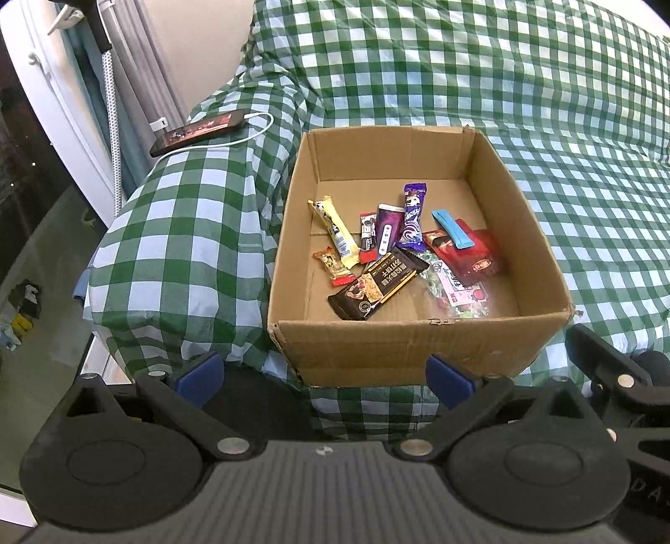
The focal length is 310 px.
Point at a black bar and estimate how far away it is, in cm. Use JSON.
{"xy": [377, 282], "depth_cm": 35.8}
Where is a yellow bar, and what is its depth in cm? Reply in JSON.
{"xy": [335, 232], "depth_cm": 40.9}
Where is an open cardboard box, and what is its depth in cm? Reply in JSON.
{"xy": [418, 351], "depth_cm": 26.6}
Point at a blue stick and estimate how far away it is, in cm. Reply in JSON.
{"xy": [452, 228], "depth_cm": 39.5}
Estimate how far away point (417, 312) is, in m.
0.35
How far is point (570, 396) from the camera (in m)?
0.07
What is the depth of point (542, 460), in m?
0.04
